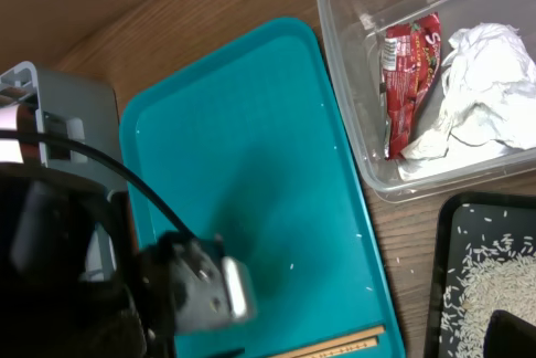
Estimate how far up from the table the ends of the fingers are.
About 0.268 m.
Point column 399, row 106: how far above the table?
About 0.031 m.
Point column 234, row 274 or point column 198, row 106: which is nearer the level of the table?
Point column 198, row 106.
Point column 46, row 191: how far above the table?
About 0.240 m.
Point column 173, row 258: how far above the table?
About 0.150 m.
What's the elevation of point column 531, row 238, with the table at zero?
About 0.000 m.
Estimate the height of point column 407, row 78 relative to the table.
About 0.023 m.
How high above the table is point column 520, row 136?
About 0.019 m.
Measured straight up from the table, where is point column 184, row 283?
About 0.155 m.
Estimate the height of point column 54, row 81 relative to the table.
About 0.083 m.
